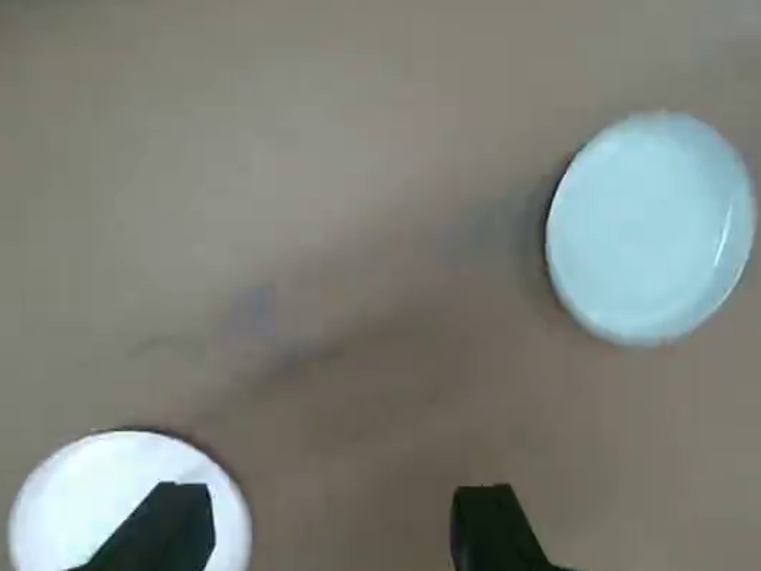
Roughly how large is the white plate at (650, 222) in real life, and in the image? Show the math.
Actual span ~ 19.5 cm
Opposite edges: (597, 335), (703, 123)
Span in pixels = sqrt((703 - 597)**2 + (335 - 123)**2) = 237 px
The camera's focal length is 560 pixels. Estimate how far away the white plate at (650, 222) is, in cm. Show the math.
Distance from the camera = focal length * actual span / span in pixels = 560 * 19.5 / 237 = 46.1 cm
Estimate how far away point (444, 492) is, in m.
0.490
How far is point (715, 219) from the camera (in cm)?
47.9
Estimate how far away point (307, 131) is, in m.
0.436
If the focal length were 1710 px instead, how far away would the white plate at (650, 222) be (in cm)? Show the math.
Distance from the camera = focal length * actual span / span in pixels = 1710 * 19.5 / 237 = 140.7 cm
